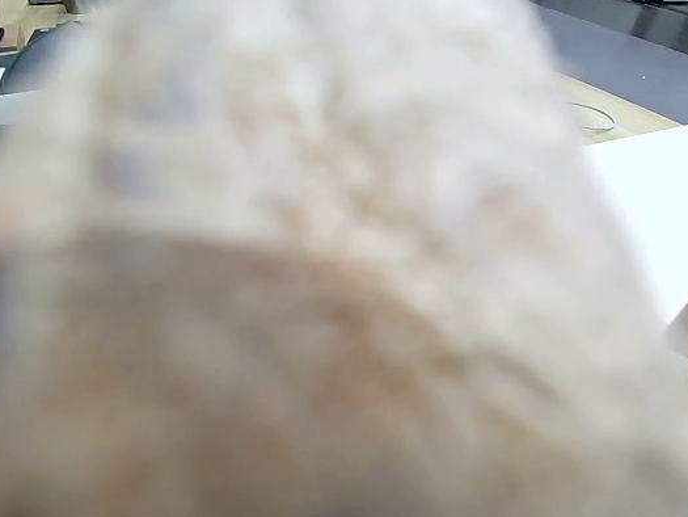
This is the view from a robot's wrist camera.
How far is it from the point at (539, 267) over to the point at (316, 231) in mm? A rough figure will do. About 41mm.
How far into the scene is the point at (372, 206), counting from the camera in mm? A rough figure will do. About 75mm from the camera.
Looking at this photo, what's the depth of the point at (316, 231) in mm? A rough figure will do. It's about 71mm away.
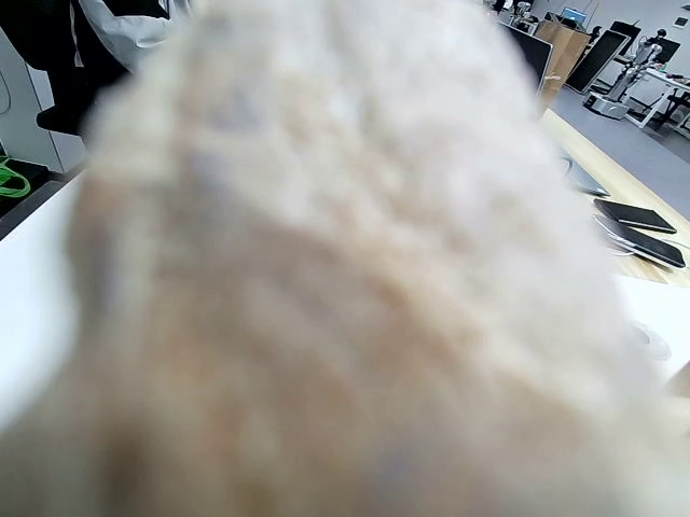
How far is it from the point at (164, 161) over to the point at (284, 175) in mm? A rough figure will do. About 38mm.
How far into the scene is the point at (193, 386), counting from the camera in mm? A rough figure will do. About 72mm from the camera.
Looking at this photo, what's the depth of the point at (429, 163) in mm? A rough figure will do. It's about 82mm away.
